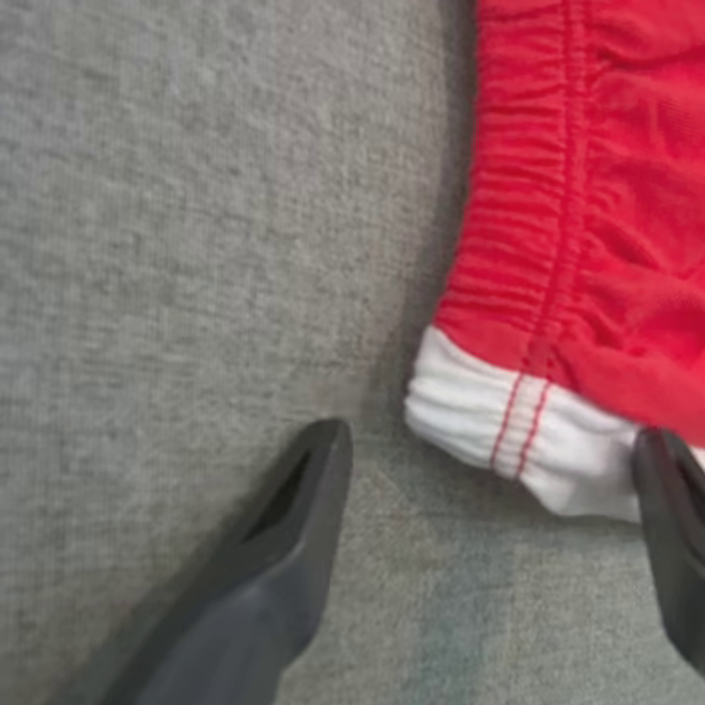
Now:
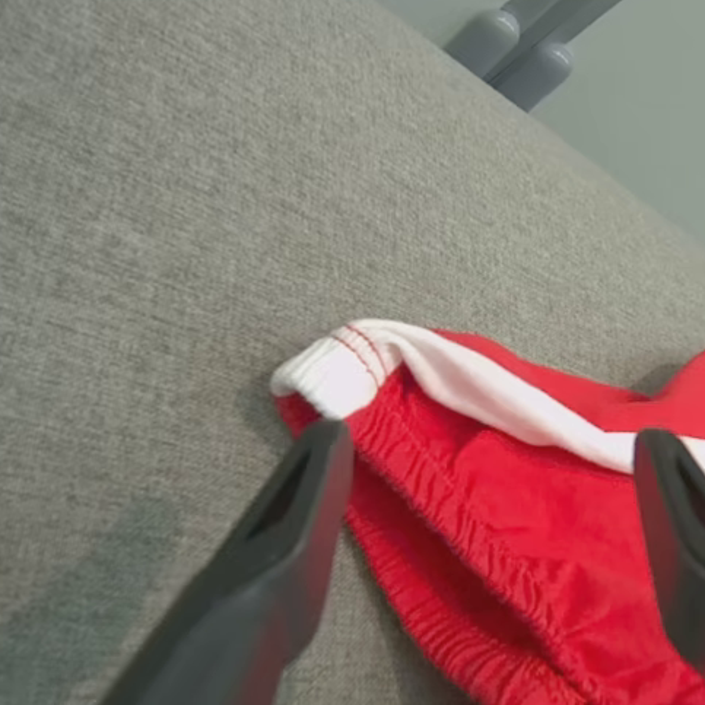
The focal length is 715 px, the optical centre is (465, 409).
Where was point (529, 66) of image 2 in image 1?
out of view
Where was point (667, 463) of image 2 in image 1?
on the gripper
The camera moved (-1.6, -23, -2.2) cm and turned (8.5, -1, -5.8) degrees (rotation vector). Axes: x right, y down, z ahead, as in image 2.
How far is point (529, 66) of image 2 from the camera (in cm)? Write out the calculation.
Match in image 1: out of view, so can't triangulate
Depth by eye ≈ 56.2 cm
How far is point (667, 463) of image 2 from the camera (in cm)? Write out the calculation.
Match in image 1: it moves with the camera, so can't triangulate
Depth by eye ≈ 9.9 cm
